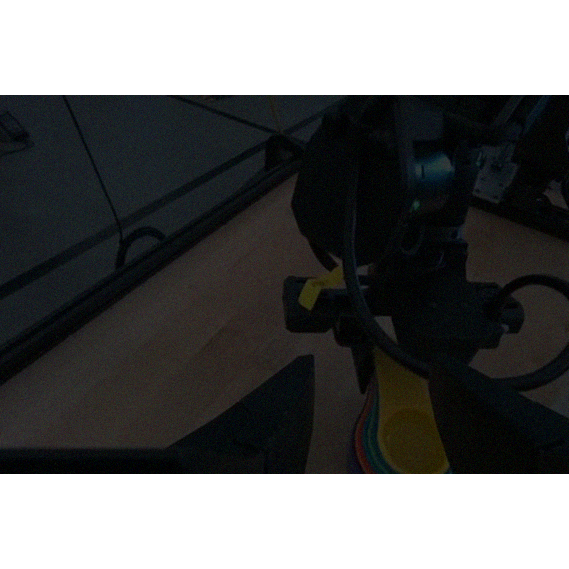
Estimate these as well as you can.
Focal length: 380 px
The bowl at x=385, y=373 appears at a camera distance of 26.5 centimeters.
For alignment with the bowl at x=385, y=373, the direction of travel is right.
